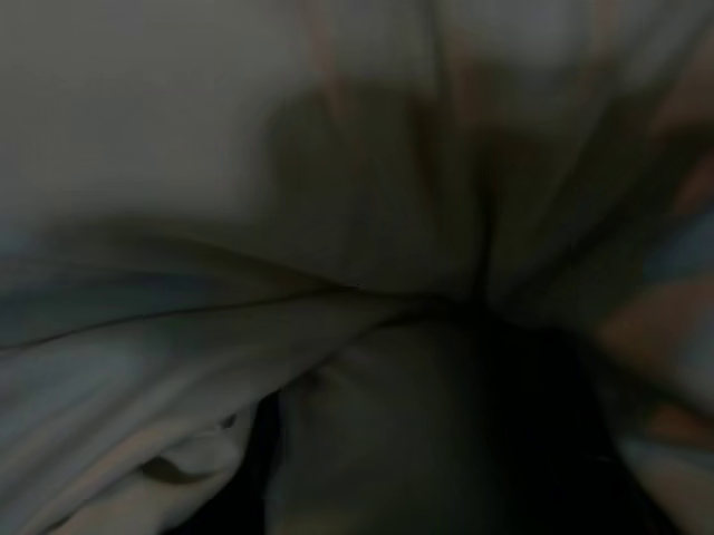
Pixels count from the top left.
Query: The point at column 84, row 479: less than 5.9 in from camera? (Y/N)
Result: Y
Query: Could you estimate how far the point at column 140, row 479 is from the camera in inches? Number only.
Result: 2.9
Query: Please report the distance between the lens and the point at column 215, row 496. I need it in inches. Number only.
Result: 2.8
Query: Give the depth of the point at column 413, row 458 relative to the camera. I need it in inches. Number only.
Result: 3.1
